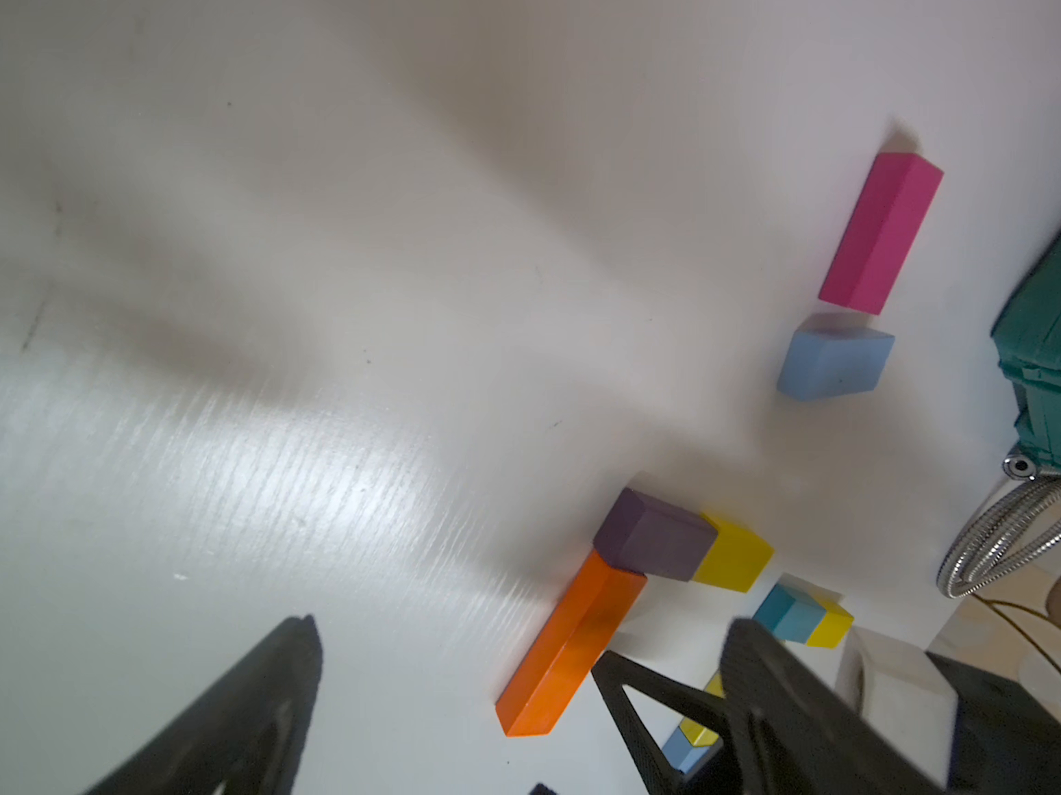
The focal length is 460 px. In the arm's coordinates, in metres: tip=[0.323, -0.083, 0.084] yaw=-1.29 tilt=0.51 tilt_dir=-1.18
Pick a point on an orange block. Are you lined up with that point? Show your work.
Orange block: at (589, 613)
Spot straight below the gripper: (420, 468)
Gap right in the picture ≈ 0.064 m
Gap up in the picture ≈ -0.083 m
Picture right, in the arm's axes = (cos(yaw), sin(yaw)) = (cos(-1.29), sin(-1.29)) = (0.277, -0.961)
Picture up, in the arm's axes = (-sin(yaw), cos(yaw)) = (0.961, 0.277)
Move = gap right · picture right + gap up · picture up = 0.064 · (0.277, -0.961) + (-0.083) · (0.961, 0.277) = (-0.062, -0.084) m
New position = tip + move = (0.323, -0.083) + (-0.062, -0.084) = (0.261, -0.167) m
Length of the move = √((-0.062)² + (-0.084)²) = 0.104 m
Lined up (within 0.02 m)? 0.104 ≥ 0.02, so no
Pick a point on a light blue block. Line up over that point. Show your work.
Light blue block: at (835, 359)
Spot straight below the gripper: (420, 468)
Gap right in the picture ≈ 0.191 m
Gap up in the picture ≈ 0.007 m
Picture right, in the arm's axes = (cos(yaw), sin(yaw)) = (cos(-1.29), sin(-1.29)) = (0.277, -0.961)
Picture up, in the arm's axes = (-sin(yaw), cos(yaw)) = (0.961, 0.277)
Move = gap right · picture right + gap up · picture up = 0.191 · (0.277, -0.961) + 0.007 · (0.961, 0.277) = (0.060, -0.182) m
New position = tip + move = (0.323, -0.083) + (0.060, -0.182) = (0.383, -0.265) m
Length of the move = √(0.060² + (-0.182)²) = 0.192 m
Lined up to begin with (within 0.02 m)? 0.192 ≥ 0.02, so no
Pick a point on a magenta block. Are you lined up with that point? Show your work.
Magenta block: at (904, 180)
Spot straight below the gripper: (420, 468)
Gap right in the picture ≈ 0.201 m
Gap up in the picture ≈ 0.079 m
Picture right, in the arm's axes = (cos(yaw), sin(yaw)) = (cos(-1.29), sin(-1.29)) = (0.277, -0.961)
Picture up, in the arm's axes = (-sin(yaw), cos(yaw)) = (0.961, 0.277)
Move = gap right · picture right + gap up · picture up = 0.201 · (0.277, -0.961) + 0.079 · (0.961, 0.277) = (0.132, -0.171) m
New position = tip + move = (0.323, -0.083) + (0.132, -0.171) = (0.455, -0.254) m
Length of the move = √(0.132² + (-0.171)²) = 0.216 m
Lined up (within 0.02 m)? 0.216 ≥ 0.02, so no
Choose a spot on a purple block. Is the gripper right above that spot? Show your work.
Purple block: at (653, 539)
Spot straight below the gripper: (420, 468)
Gap right in the picture ≈ 0.094 m
Gap up in the picture ≈ -0.055 m
Picture right, in the arm's axes = (cos(yaw), sin(yaw)) = (cos(-1.29), sin(-1.29)) = (0.277, -0.961)
Picture up, in the arm's axes = (-sin(yaw), cos(yaw)) = (0.961, 0.277)
Move = gap right · picture right + gap up · picture up = 0.094 · (0.277, -0.961) + (-0.055) · (0.961, 0.277) = (-0.027, -0.106) m
New position = tip + move = (0.323, -0.083) + (-0.027, -0.106) = (0.296, -0.189) m
Length of the move = √((-0.027)² + (-0.106)²) = 0.109 m
Lined up (within 0.02 m)? 0.109 ≥ 0.02, so no
